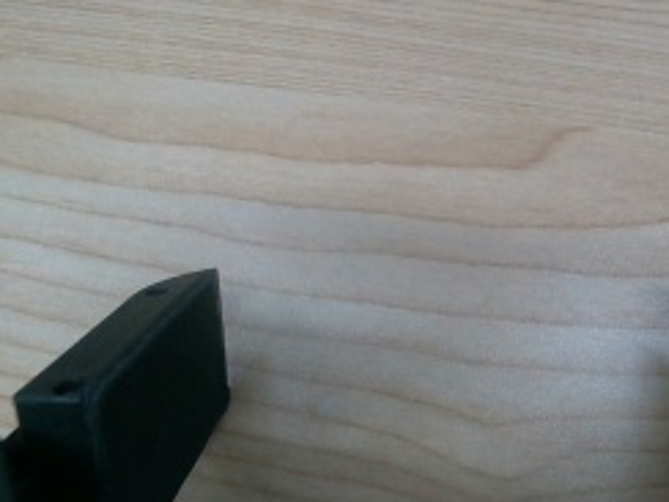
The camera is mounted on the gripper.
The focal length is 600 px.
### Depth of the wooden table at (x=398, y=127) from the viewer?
Seen from the camera, the wooden table at (x=398, y=127) lies at a depth of 16 cm.

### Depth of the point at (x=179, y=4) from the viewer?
Seen from the camera, the point at (x=179, y=4) lies at a depth of 18 cm.

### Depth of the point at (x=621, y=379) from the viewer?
Seen from the camera, the point at (x=621, y=379) lies at a depth of 12 cm.

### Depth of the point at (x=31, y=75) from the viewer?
Seen from the camera, the point at (x=31, y=75) lies at a depth of 18 cm.

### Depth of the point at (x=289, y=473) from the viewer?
Seen from the camera, the point at (x=289, y=473) lies at a depth of 13 cm.

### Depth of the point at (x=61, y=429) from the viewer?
Seen from the camera, the point at (x=61, y=429) lies at a depth of 7 cm.

